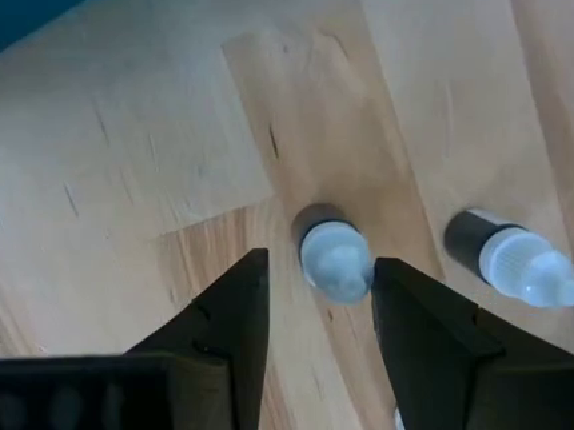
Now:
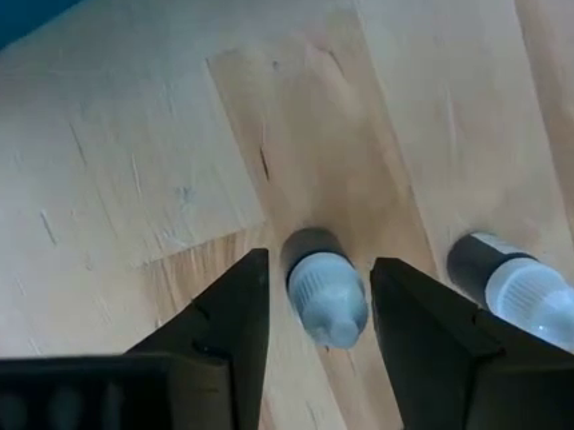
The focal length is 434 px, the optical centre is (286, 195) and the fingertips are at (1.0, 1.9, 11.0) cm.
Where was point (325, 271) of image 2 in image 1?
[334, 237]
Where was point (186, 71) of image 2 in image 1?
[200, 56]
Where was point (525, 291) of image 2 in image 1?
[515, 256]
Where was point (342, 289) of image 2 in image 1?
[351, 250]
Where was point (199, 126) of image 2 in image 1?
[213, 107]
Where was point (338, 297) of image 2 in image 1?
[348, 256]
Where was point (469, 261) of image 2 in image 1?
[464, 232]
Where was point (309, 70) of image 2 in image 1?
[316, 55]
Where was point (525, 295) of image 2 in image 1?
[515, 260]
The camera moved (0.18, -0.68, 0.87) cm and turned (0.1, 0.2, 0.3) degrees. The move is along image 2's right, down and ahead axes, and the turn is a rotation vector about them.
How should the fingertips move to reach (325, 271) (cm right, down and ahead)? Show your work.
In image 1: (334, 237)
Lens distortion: small
Without the rotation = (334, 237) rotated by (-0.1, -0.2, -0.3) degrees = (333, 238)
Disparity in y = 238 - 271 = -33 px
Pixels from centre = 238 - 195 = 43 px
Depth = (focal length * move down - pixels from centre * move ahead) / disparity = (434 * (-0.68) - 43 * 0.87) / (-33) = (-295.12 - 37.41) / (-33) = -332.53 / (-33) = 10.1 cm
Right of the camera = (x - centre x) * depth / focal length = (325 - 286) * 10.1 / 434 = 0.9 cm
Down from the camera = (y - centre y) * depth / focal length = (271 - 195) * 10.1 / 434 = 1.8 cm
Offset = (right, down, depth) - fingertips = (0.9, 1.8, 10.1) - (1.0, 1.9, 11.0) = (-0.1, -0.1, -0.9) cm
Would closing now pinch that exact spot? yes
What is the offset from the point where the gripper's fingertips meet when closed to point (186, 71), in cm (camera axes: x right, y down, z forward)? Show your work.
In image 1: (200, 56)
Lens distortion: small
Without the rotation = (200, 56) rotated by (-0.1, -0.2, -0.3) degrees = (198, 57)
Disparity in y = 57 - 71 = -14 px
Pixels from centre = 57 - 195 = -138 px
Depth = (focal length * move down - pixels from centre * move ahead) / disparity = (434 * (-0.68) - (-138) * 0.87) / (-14) = (-295.12 - (-120.06)) / (-14) = -175.06 / (-14) = 12.5 cm
Right of the camera = (x - centre x) * depth / focal length = (186 - 286) * 12.5 / 434 = -2.9 cm
Down from the camera = (y - centre y) * depth / focal length = (71 - 195) * 12.5 / 434 = -3.6 cm
Offset = (right, down, depth) - fingertips = (-2.9, -3.6, 12.5) - (1.0, 1.9, 11.0) = (-3.9, -5.5, 1.5) cm
Would closing now pinch that exact spot? no
